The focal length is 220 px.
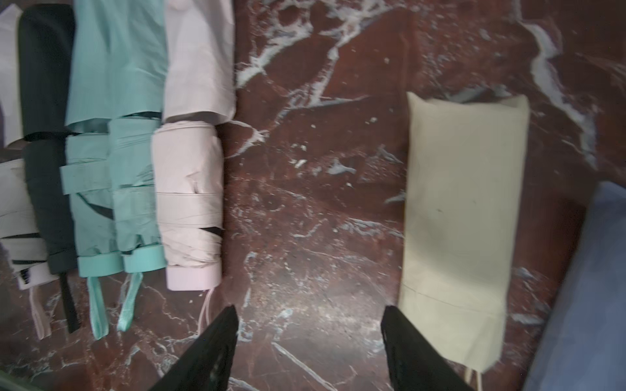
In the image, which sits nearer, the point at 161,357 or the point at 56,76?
the point at 161,357

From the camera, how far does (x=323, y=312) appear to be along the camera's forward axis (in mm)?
208

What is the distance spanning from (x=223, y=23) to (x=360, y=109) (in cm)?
17.2

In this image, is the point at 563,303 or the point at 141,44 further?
the point at 141,44

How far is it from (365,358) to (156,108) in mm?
315

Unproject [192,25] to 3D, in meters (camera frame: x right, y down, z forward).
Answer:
(-0.116, -0.156, 0.220)

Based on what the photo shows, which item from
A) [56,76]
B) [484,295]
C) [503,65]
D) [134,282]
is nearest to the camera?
[484,295]

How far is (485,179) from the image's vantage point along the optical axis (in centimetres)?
13.9

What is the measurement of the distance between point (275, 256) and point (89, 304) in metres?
0.280

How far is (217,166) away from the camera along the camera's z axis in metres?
0.222

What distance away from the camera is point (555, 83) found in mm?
166

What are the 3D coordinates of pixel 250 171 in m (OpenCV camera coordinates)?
(-0.061, -0.020, 0.233)

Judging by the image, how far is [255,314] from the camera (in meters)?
0.227

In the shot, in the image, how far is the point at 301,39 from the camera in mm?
223

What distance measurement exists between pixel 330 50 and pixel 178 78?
155 mm

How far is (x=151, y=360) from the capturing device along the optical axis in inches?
10.30

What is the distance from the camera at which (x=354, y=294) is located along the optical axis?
0.201 m

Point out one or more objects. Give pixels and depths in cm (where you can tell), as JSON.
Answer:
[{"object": "lilac sleeve", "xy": [582, 287]}, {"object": "beige sleeve", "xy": [463, 220], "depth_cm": 14.1}]
